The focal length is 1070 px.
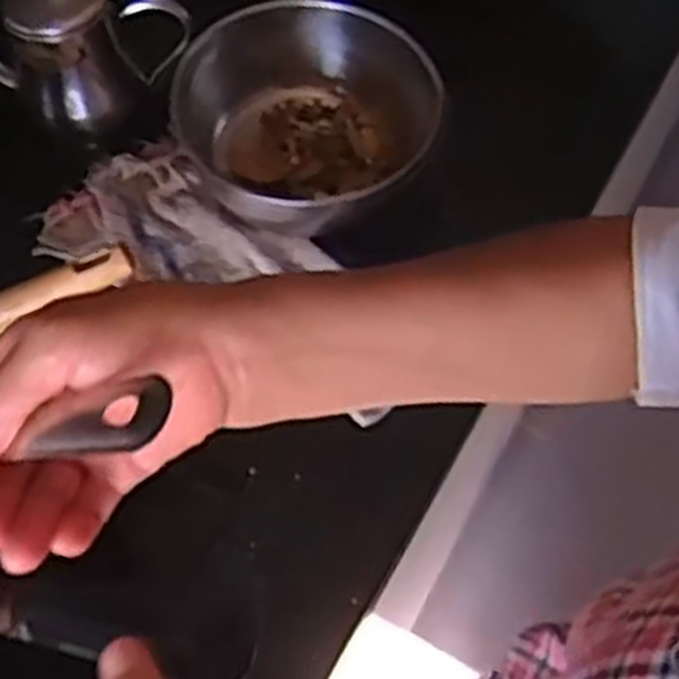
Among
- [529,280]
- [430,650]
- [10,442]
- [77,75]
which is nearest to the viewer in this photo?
[10,442]

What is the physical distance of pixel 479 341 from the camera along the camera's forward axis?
0.427 m

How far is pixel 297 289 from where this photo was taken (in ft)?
1.350

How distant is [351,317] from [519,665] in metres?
0.236

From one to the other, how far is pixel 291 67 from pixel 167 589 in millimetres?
450

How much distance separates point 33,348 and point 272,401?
0.093 m

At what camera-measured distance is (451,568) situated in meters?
1.835

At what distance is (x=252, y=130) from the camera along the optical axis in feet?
2.866

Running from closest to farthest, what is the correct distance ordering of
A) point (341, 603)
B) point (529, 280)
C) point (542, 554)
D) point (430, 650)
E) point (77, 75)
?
point (529, 280) < point (341, 603) < point (77, 75) < point (430, 650) < point (542, 554)

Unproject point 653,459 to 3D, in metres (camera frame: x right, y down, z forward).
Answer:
(0.524, 0.199, 1.823)

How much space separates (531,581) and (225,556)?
1.248 m

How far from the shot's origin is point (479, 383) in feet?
1.434

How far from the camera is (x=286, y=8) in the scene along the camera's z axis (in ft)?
2.823

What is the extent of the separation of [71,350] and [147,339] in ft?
0.090

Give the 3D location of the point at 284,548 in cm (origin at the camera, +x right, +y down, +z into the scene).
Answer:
(-3.7, 13.9, 72.4)

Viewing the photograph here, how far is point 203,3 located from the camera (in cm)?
108.9

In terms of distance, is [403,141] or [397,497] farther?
[403,141]

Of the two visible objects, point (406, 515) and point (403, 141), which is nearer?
point (406, 515)

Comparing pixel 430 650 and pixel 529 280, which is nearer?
pixel 529 280

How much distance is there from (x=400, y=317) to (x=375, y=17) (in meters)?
0.512

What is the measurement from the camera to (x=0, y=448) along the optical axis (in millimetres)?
390

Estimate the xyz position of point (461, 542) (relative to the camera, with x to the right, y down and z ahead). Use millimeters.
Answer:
(203, 338, 1828)

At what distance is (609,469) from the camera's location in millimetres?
1839
